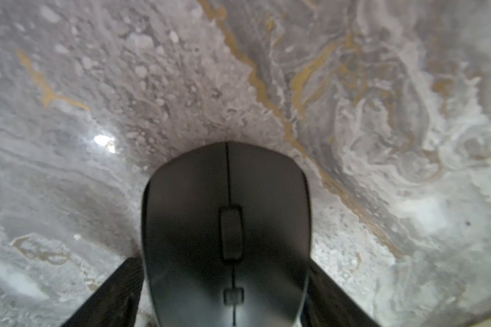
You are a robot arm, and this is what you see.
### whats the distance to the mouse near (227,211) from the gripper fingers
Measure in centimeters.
4.8 cm

